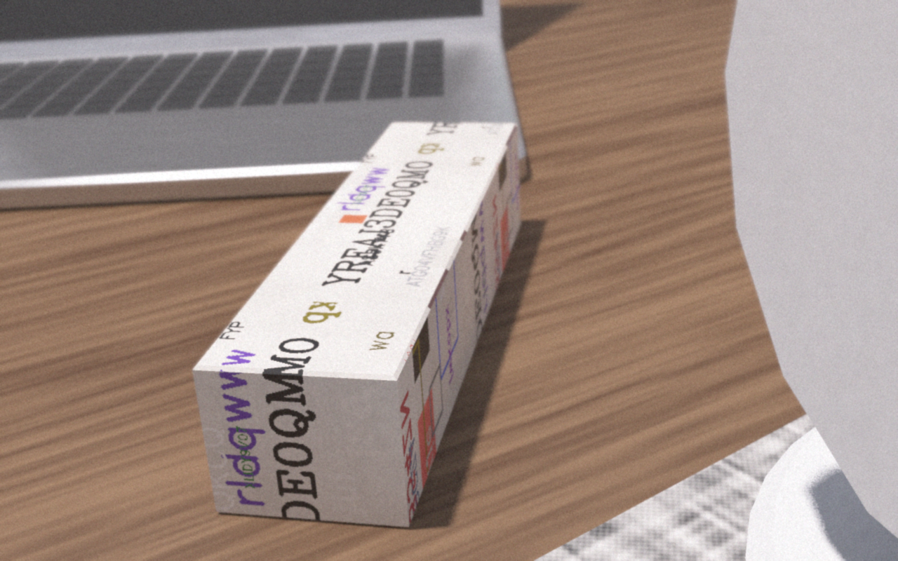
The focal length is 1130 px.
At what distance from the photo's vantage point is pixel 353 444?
0.765ft

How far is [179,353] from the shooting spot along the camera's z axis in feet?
1.048

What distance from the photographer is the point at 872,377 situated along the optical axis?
0.143 meters

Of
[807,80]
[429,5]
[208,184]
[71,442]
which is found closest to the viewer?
[807,80]

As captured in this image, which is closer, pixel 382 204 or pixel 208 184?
pixel 382 204

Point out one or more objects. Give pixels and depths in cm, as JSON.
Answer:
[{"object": "box", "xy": [363, 332], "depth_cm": 24.3}]

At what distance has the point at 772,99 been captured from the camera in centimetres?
15.3

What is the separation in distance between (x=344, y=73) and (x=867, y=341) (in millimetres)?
434

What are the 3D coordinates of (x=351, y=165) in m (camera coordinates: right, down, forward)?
(-0.037, -0.044, 0.427)

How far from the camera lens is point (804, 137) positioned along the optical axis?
148 millimetres

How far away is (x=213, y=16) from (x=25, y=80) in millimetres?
107

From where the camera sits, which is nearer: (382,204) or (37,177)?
(382,204)

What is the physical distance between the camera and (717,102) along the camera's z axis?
51.8 centimetres

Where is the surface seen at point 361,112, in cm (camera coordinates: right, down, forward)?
(-3.8, -7.3, 49.0)

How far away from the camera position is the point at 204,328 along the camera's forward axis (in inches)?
13.11

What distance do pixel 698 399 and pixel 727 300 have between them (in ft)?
0.192

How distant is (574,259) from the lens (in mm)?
365

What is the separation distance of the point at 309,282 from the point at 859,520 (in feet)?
0.453
